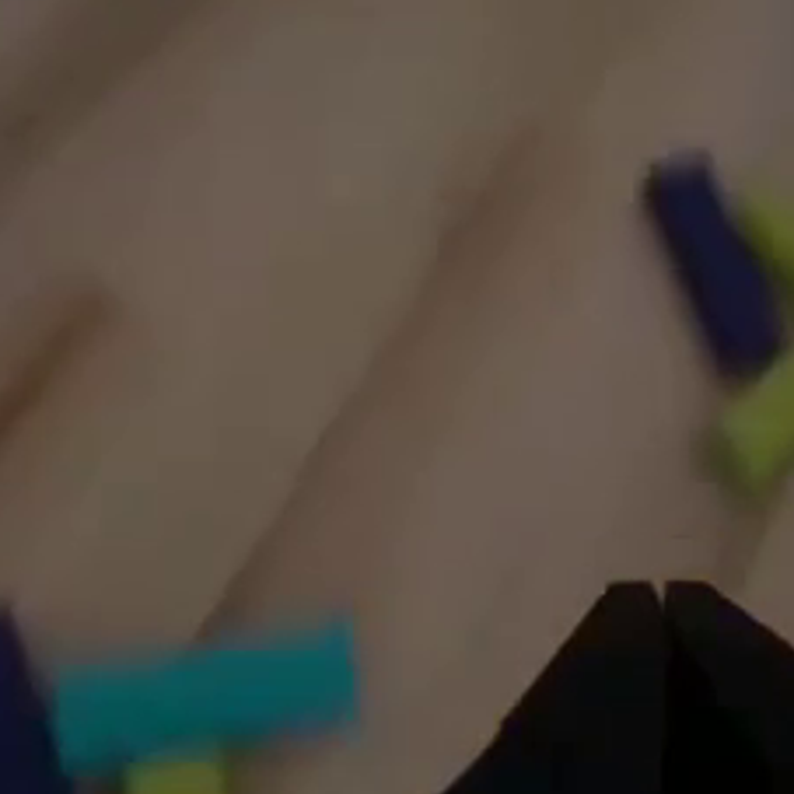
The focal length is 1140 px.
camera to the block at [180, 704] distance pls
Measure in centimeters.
approximately 28.8 cm
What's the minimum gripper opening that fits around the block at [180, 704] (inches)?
approximately 1.0 in
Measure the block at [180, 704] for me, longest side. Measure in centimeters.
approximately 7.5 cm
